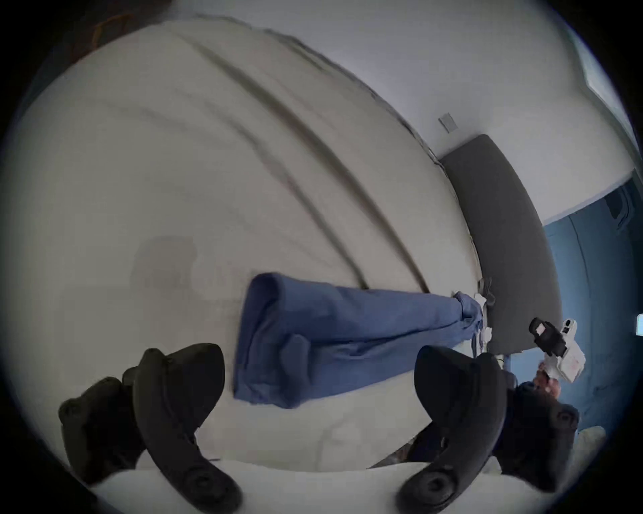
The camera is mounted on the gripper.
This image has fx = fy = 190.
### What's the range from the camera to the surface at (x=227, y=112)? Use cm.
18.4 cm

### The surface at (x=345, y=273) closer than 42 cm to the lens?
Yep

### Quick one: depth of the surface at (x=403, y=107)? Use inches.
36.3 in

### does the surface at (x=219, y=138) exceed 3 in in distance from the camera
Yep

